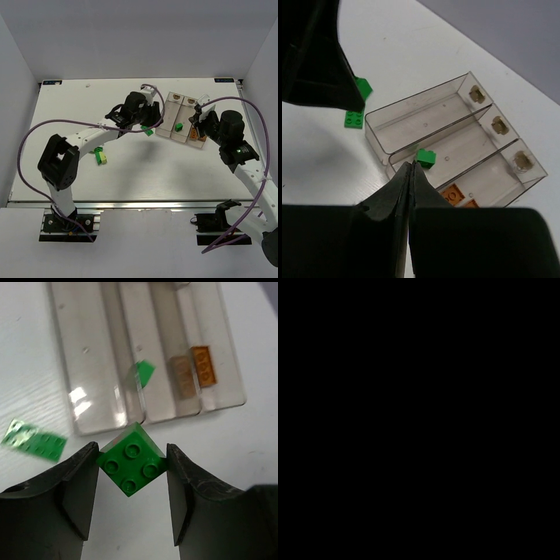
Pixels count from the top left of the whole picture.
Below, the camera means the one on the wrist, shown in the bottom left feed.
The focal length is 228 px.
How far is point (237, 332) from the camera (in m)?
0.41
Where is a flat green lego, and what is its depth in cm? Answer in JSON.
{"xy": [35, 440], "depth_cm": 26.4}
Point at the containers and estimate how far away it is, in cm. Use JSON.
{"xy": [145, 351], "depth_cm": 33.6}
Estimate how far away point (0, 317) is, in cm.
26.8
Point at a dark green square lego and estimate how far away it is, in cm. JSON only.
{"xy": [132, 466], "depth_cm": 13.1}
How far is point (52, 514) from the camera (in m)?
0.07
